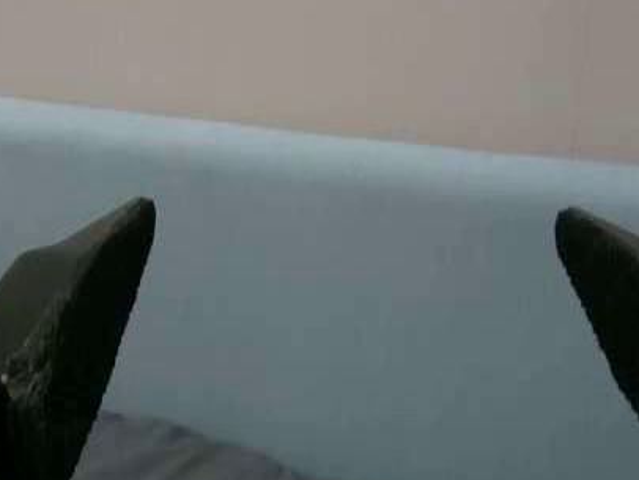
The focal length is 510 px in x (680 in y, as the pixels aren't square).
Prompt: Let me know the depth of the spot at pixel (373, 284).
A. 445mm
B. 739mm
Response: B

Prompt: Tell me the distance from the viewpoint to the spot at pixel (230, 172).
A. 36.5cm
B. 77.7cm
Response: B

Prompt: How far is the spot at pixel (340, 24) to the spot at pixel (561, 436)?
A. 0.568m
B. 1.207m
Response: A

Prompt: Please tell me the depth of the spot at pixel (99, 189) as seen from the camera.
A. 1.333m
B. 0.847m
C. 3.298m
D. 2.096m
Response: B

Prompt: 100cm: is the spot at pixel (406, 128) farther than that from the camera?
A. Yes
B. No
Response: B

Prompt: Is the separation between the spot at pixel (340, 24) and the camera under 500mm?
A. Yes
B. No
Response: B

